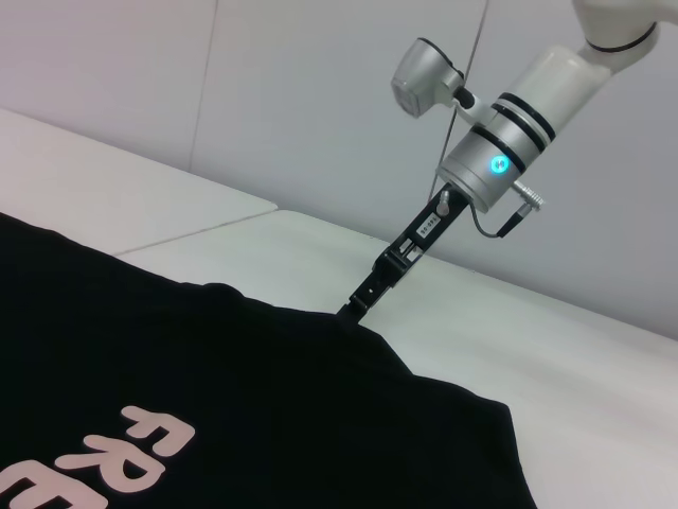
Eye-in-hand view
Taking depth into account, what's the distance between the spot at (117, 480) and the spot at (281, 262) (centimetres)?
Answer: about 38.5 cm
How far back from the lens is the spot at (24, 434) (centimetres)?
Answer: about 33.0 cm
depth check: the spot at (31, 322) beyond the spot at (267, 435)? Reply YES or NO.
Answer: YES
